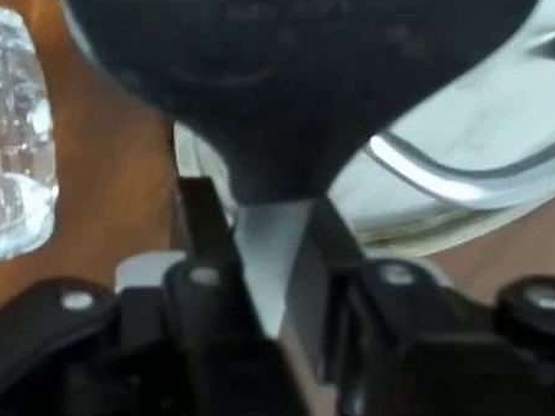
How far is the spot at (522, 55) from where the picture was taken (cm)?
~29.9 cm
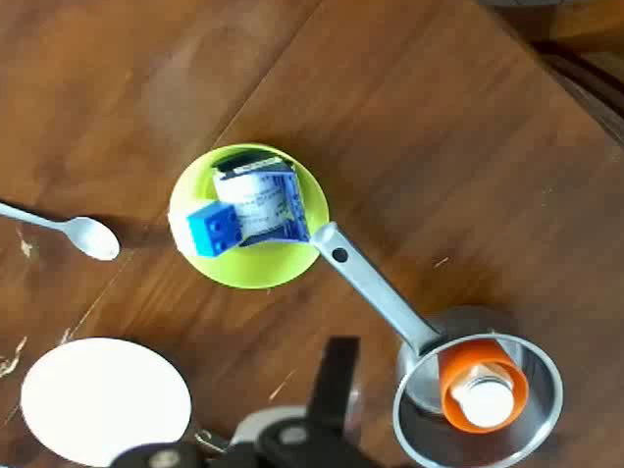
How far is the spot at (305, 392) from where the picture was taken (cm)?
~69.3 cm
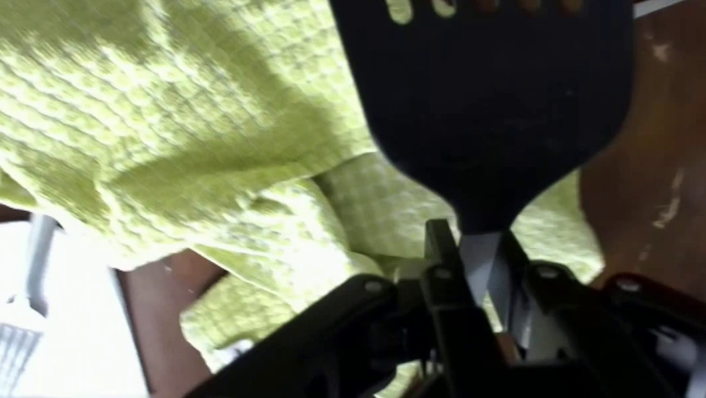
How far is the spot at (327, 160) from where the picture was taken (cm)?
~26.8 cm
